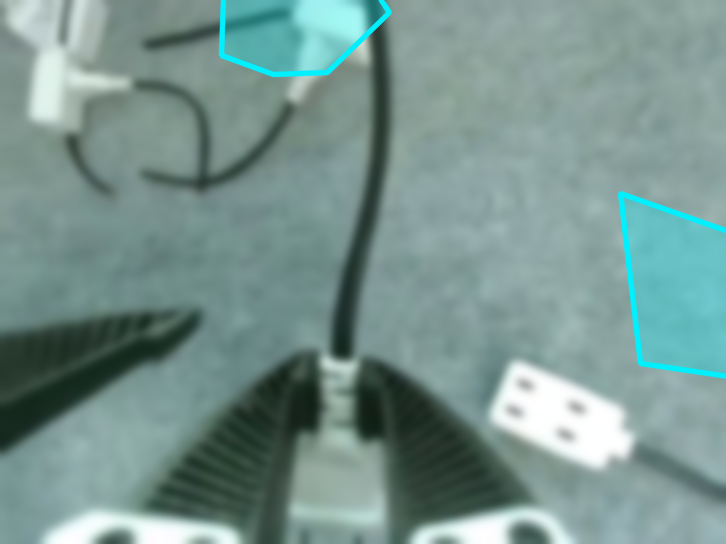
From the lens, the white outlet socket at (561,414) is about 0.209 m away.
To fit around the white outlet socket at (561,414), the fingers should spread 0.030 m.
